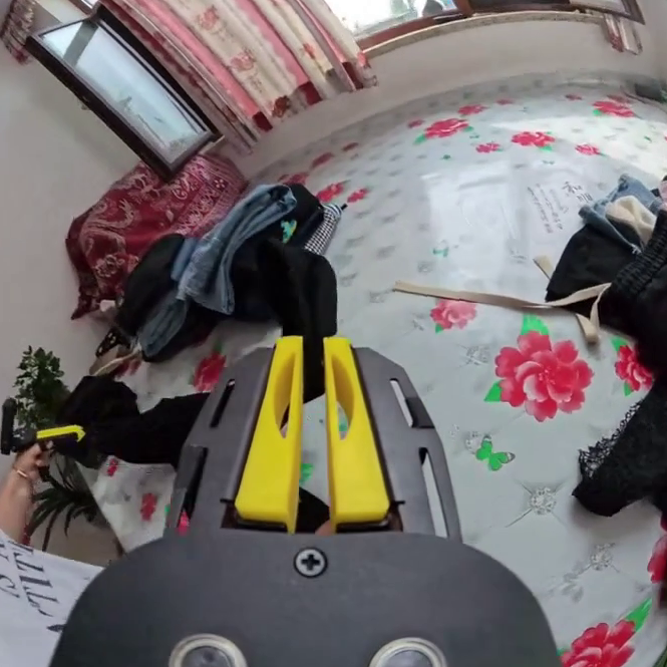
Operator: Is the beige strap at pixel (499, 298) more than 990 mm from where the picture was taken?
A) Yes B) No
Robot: B) No
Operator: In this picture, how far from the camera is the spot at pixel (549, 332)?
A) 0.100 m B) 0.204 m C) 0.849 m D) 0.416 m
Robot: D) 0.416 m
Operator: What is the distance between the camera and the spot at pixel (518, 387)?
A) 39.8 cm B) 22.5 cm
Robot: A) 39.8 cm
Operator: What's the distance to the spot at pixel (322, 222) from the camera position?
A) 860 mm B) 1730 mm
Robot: A) 860 mm
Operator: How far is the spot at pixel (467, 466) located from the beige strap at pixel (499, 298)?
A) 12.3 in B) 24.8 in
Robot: A) 12.3 in
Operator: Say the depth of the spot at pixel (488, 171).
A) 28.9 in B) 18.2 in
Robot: A) 28.9 in
